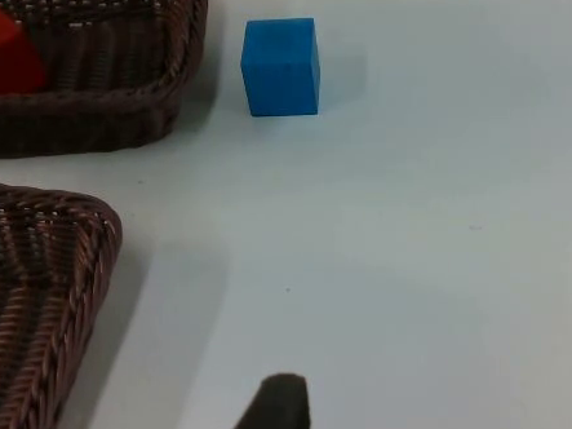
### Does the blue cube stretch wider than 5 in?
no

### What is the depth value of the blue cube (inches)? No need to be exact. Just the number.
21

